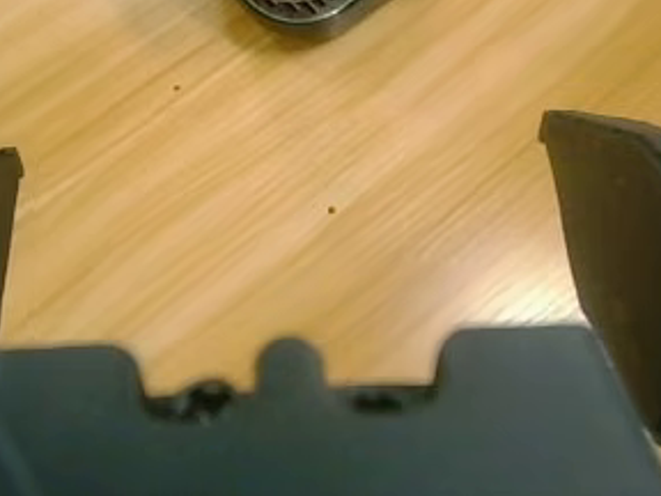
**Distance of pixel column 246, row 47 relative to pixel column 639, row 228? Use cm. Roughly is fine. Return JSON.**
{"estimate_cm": 27}

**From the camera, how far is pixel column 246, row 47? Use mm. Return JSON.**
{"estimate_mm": 331}

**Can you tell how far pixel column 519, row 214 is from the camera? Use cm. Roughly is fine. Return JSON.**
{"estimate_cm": 31}

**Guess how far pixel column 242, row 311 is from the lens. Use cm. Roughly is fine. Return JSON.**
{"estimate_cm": 29}

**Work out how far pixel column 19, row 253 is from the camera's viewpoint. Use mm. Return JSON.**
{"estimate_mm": 291}

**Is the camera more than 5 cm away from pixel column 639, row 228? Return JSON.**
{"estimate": true}

